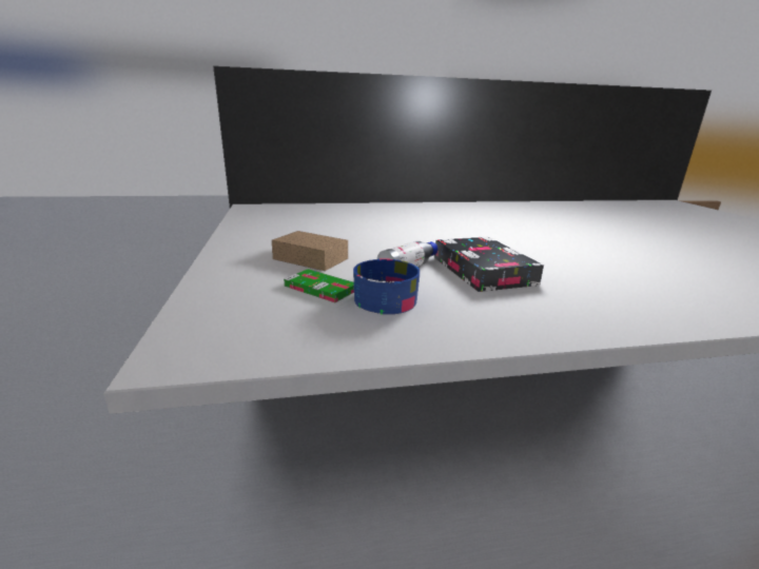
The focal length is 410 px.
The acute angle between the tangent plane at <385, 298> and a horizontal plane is 88 deg.
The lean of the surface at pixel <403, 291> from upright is 2 deg.
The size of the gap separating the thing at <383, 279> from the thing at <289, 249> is 11.3 centimeters.
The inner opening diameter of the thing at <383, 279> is 9.7 centimeters.
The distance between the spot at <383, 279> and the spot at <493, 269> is 18.7 centimeters.
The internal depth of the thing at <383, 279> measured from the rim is 5.0 centimeters.
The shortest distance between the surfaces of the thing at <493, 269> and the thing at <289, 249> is 17.9 centimeters.
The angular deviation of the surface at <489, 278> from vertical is 0 deg.
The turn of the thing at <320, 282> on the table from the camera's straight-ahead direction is 58 deg.
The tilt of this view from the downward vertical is 67 deg.
